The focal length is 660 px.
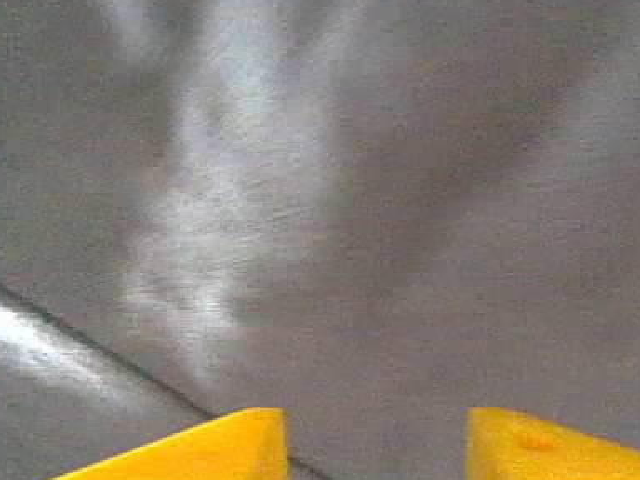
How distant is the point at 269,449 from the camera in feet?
0.28

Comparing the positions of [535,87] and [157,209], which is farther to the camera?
[157,209]

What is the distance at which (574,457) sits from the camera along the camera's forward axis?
0.241ft

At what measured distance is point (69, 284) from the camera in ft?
0.42

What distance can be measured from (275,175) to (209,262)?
0.88 inches

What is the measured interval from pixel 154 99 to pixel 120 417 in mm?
73

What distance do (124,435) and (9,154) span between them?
66 millimetres

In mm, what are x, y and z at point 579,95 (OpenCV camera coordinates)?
(39, -22, 95)

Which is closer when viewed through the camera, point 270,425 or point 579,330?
point 270,425

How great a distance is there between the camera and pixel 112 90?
0.11 meters

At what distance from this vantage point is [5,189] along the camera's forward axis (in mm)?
122

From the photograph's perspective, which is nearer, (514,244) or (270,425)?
(270,425)

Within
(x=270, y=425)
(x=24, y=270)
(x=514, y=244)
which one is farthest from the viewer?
(x=24, y=270)

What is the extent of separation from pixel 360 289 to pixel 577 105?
0.05 metres

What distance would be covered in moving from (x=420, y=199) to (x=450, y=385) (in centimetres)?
4.0

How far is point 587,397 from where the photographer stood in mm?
121

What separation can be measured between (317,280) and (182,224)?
0.085 feet

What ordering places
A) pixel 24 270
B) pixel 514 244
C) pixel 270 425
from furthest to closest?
pixel 24 270 → pixel 514 244 → pixel 270 425

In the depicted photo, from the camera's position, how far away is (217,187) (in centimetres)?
11.4

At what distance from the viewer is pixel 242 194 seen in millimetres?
113

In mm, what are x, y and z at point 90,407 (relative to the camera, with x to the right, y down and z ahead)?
(-48, 35, 145)

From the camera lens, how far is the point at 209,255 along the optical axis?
0.396 feet

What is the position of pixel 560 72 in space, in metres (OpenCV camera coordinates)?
(0.036, -0.025, 0.094)
